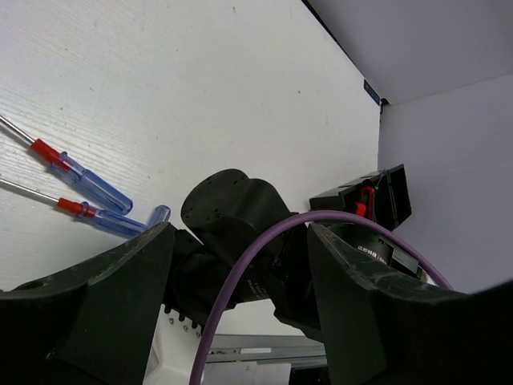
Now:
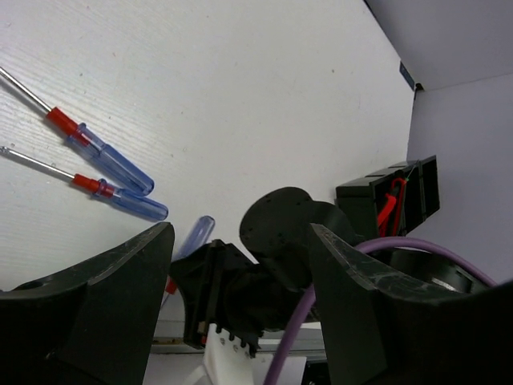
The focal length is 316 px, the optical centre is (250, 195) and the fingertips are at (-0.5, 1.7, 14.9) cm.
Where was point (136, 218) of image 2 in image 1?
[117, 237]
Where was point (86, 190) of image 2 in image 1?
[69, 213]
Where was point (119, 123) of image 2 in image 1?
[98, 150]
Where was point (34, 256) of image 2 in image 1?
[19, 276]
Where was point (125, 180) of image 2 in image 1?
[105, 201]
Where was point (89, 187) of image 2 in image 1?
[72, 209]
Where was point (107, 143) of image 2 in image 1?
[87, 169]
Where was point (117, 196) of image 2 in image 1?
[99, 217]
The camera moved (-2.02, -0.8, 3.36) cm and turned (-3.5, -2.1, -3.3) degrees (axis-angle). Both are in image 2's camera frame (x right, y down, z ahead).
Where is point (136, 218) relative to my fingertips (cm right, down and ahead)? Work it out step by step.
Match in image 1: (117, 237)
Lens distortion: small
With the camera's turn undone = (117, 237) rotated by (3.5, 2.1, 3.3) degrees = (130, 210)
Parallax in y = 210 - 218 = -8 px, too small to triangulate
Estimated depth ≈ 34.8 cm
Right of the camera = (x - centre x) · depth / focal length = (136 - 250) · 34.8 / 316 = -12.6 cm
Down from the camera = (y - centre y) · depth / focal length = (218 - 195) · 34.8 / 316 = 2.5 cm
From the fingertips = (right, down, depth) - fingertips = (-12.6, 2.5, 34.8) - (-0.5, 1.7, 14.9) = (-12.1, 0.8, 19.9) cm
Would the fingertips close on that exact spot? no
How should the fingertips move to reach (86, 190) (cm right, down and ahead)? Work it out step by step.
Match in image 1: (69, 213)
Lens distortion: small
With the camera's turn undone = (69, 213) rotated by (3.5, 2.1, 3.3) degrees = (84, 184)
Parallax in y = 184 - 190 = -6 px, too small to triangulate
Estimated depth ≈ 31.3 cm
Right of the camera ≈ -16.4 cm
Down from the camera ≈ -0.5 cm
From the fingertips = (right, down, depth) - fingertips = (-16.4, -0.5, 31.3) - (-0.5, 1.7, 14.9) = (-15.9, -2.2, 16.4) cm
Would the fingertips close on that exact spot? no
